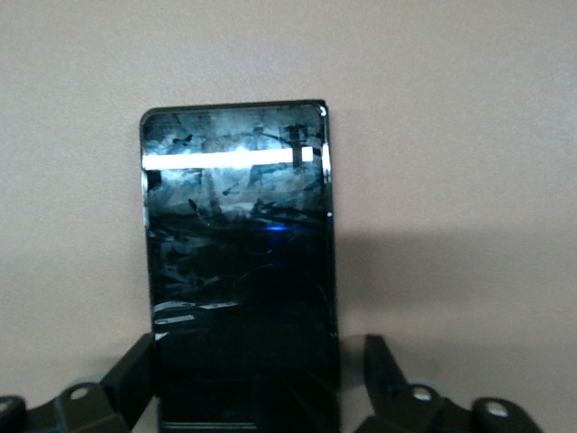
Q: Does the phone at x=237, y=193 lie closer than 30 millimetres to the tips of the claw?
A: no
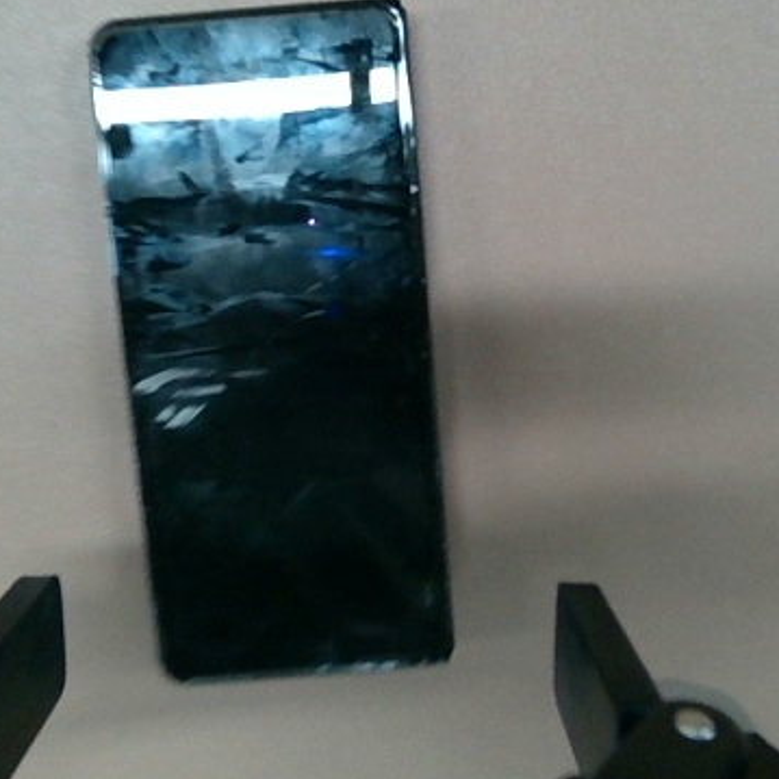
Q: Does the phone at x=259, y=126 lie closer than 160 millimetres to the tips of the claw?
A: yes
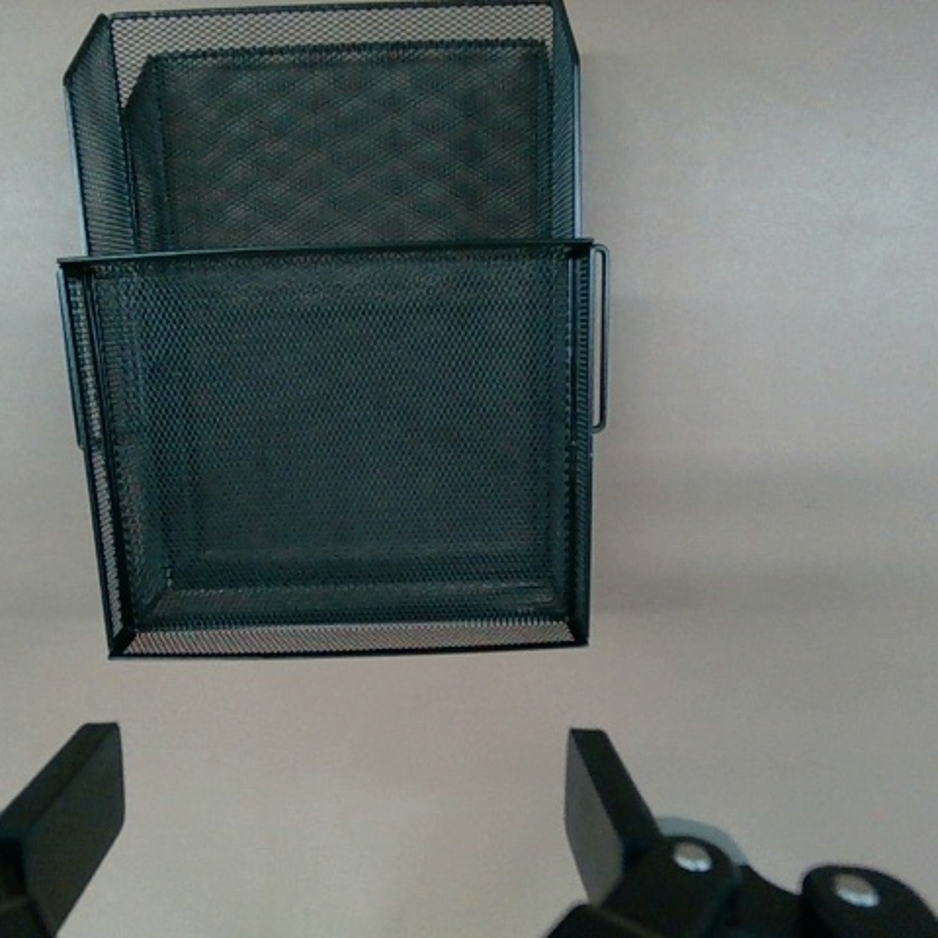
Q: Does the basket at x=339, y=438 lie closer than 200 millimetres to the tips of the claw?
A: no
